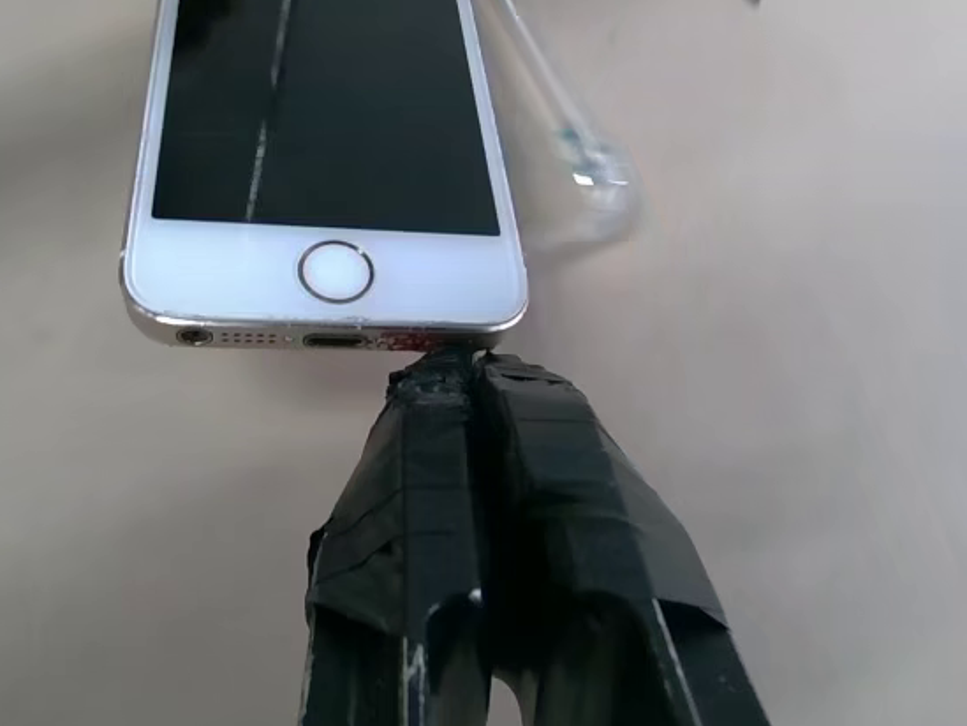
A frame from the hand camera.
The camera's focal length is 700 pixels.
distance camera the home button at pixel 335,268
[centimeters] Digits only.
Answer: 10
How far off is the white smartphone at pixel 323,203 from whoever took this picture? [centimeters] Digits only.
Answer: 10
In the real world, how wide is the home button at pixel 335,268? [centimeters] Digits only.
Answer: 1
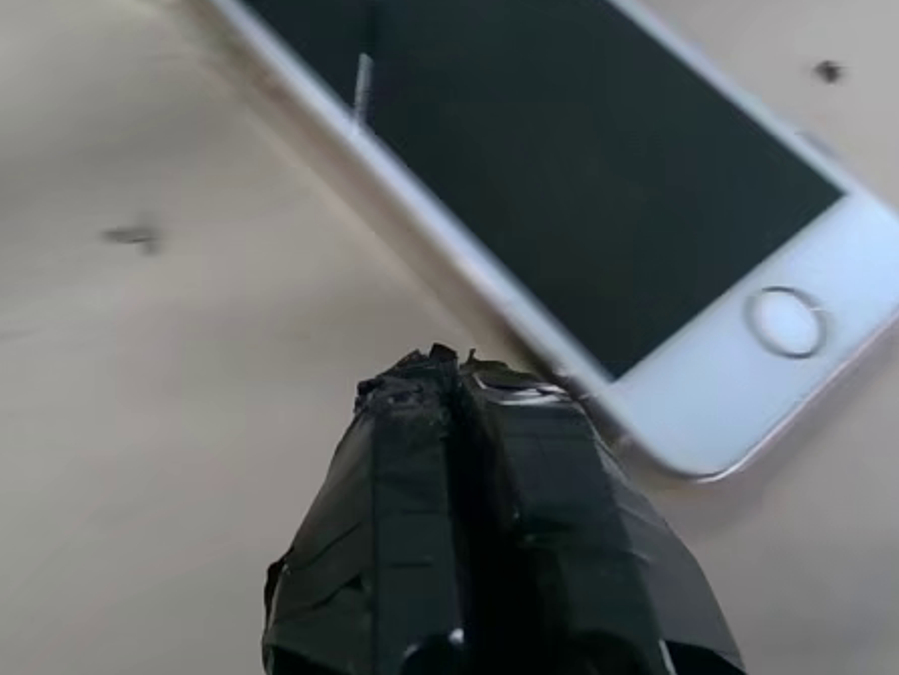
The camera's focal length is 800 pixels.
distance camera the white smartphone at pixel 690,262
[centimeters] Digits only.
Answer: 12
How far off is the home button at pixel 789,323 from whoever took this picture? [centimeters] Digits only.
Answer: 12
